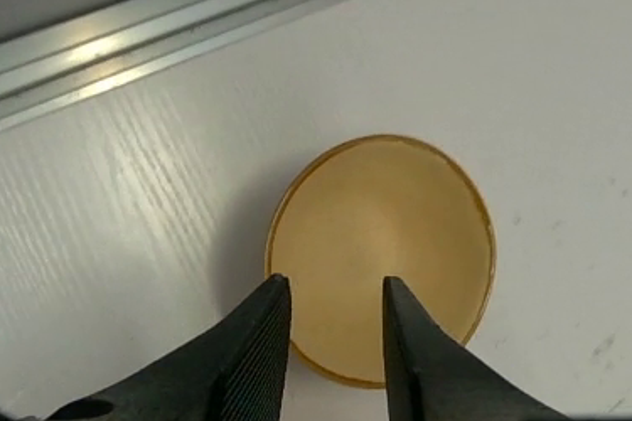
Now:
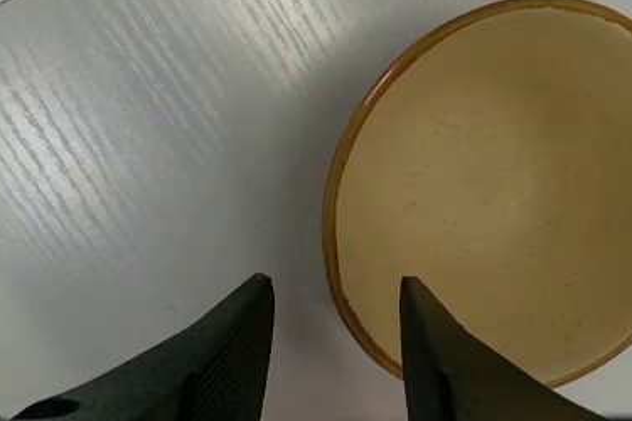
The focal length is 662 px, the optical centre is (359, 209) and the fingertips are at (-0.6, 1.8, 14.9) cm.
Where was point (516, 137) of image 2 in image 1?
[378, 234]
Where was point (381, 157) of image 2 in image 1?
[292, 242]
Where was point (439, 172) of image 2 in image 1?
[330, 255]
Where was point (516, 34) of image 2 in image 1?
[374, 159]
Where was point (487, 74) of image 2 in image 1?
[357, 190]
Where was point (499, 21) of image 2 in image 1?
[363, 149]
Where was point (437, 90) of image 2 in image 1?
[326, 196]
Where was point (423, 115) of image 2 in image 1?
[319, 213]
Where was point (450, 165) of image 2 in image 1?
[337, 251]
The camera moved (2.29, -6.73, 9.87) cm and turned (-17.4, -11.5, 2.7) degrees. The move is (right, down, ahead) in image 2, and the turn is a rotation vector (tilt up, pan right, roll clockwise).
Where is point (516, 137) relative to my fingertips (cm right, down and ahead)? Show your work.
In image 1: (378, 234)
Lens distortion: small
With the camera's turn undone = (378, 234) rotated by (17.4, 11.5, -2.7) degrees = (514, 22)
Parallax in y = 22 - 137 = -115 px
Pixels from centre = 22 - 209 = -187 px
Depth = (focal length * move down - pixels from centre * move ahead) / parallax = (662 * (-6.73) - (-187) * 9.87) / (-115) = (-4455.26 - (-1845.69)) / (-115) = -2609.57 / (-115) = 22.7 cm
Right of the camera = (x - centre x) * depth / focal length = (516 - 359) * 22.7 / 662 = 5.4 cm
Down from the camera = (y - centre y) * depth / focal length = (137 - 209) * 22.7 / 662 = -2.5 cm
Offset = (right, down, depth) - fingertips = (5.4, -2.5, 22.7) - (-0.6, 1.8, 14.9) = (6.0, -4.3, 7.8) cm
Would closing now pinch that exact spot? no
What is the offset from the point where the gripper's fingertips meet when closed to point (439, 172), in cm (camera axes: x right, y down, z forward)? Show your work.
In image 1: (330, 255)
Lens distortion: small
With the camera's turn undone = (330, 255) rotated by (17.4, 11.5, -2.7) degrees = (463, 48)
Parallax in y = 48 - 172 = -124 px
Pixels from centre = 48 - 209 = -161 px
Depth = (focal length * move down - pixels from centre * move ahead) / parallax = (662 * (-6.73) - (-161) * 9.87) / (-124) = (-4455.26 - (-1589.07)) / (-124) = -2866.19 / (-124) = 23.1 cm
Right of the camera = (x - centre x) * depth / focal length = (439 - 359) * 23.1 / 662 = 2.8 cm
Down from the camera = (y - centre y) * depth / focal length = (172 - 209) * 23.1 / 662 = -1.3 cm
Offset = (right, down, depth) - fingertips = (2.8, -1.3, 23.1) - (-0.6, 1.8, 14.9) = (3.4, -3.1, 8.2) cm
Would closing now pinch that exact spot? no
